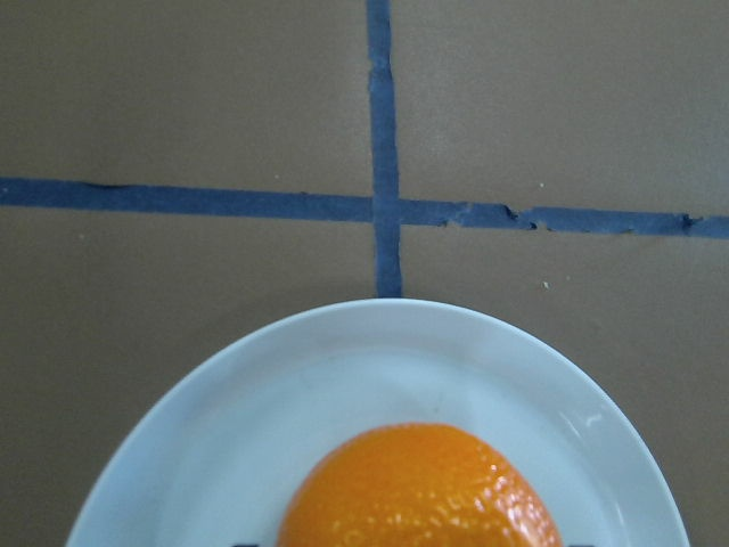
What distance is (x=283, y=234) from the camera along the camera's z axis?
18.7cm

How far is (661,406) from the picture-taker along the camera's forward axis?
199mm

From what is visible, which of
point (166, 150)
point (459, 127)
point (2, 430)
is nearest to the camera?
point (2, 430)

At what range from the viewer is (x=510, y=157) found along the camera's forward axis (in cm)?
20.7

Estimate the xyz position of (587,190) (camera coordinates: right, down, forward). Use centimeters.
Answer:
(8.9, -3.2, 21.1)

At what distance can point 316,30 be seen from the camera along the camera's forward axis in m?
0.20

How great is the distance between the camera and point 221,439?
169mm

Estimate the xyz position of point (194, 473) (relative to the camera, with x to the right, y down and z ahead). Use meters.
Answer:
(-0.054, 0.064, 0.166)

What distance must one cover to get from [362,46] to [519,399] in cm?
14.8

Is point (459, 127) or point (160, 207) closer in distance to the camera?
point (160, 207)

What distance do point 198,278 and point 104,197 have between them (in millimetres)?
43

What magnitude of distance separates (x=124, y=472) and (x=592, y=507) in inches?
6.13

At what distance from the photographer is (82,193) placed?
18.0 centimetres

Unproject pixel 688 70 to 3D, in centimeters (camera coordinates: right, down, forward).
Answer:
(14.4, -9.0, 23.2)

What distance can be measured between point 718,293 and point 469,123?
0.403ft

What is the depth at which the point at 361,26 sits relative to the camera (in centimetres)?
21.1

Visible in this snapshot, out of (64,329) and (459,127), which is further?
(459,127)

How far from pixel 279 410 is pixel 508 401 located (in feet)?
0.27

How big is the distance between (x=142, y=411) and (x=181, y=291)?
0.04 metres

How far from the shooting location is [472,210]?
8.03 inches

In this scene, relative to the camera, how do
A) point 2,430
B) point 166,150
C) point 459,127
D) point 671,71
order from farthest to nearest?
1. point 671,71
2. point 459,127
3. point 166,150
4. point 2,430

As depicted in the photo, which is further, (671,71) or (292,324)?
(671,71)

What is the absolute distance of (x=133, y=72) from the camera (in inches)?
7.37
